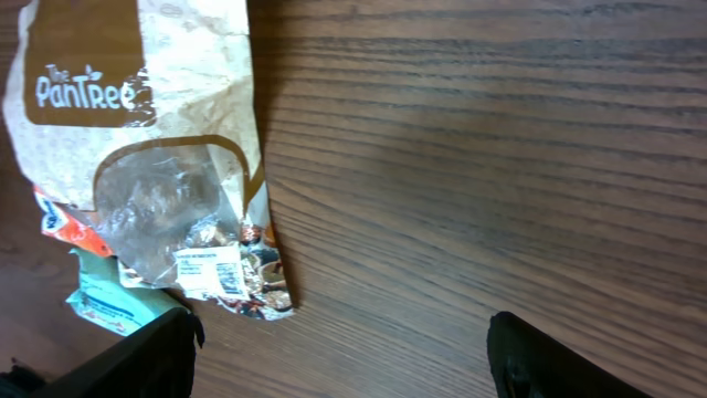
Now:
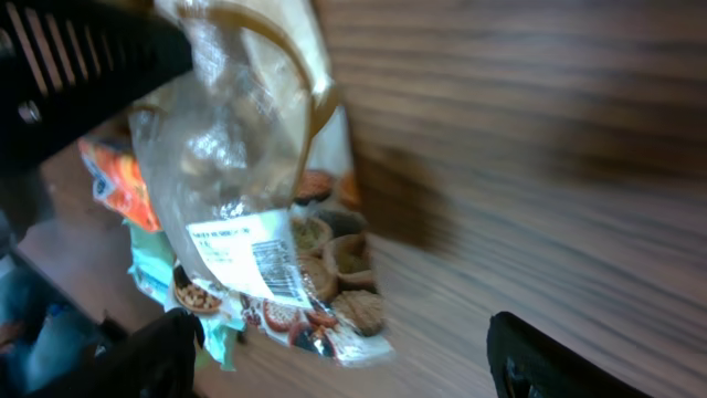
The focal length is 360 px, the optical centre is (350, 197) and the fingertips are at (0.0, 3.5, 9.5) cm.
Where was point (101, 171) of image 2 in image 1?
[54, 208]
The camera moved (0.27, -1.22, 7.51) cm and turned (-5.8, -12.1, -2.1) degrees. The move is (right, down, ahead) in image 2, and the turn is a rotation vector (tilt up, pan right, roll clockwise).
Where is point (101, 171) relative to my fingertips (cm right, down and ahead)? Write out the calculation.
Same point in image 1: (54, 208)
Lens distortion: small
With the camera's turn undone = (54, 208) rotated by (5.8, 12.1, 2.1) degrees = (164, 164)
Parallax in x = 164 - 101 = 63 px
Pixels from centre = 164 - 350 = -186 px
Depth = (focal length * move right - pixels from centre * move ahead) / parallax = (360 * 0.27 - (-186) * 7.51) / 63 = (97.2 - (-1396.86)) / 63 = 1494.06 / 63 = 23.7 cm
Right of the camera ≈ -16.6 cm
Down from the camera ≈ -1.7 cm
Offset = (right, down, depth) - fingertips = (-16.6, -1.7, 23.7) - (0.0, 3.5, 9.5) = (-16.6, -5.2, 14.2) cm
Between the fingers? no
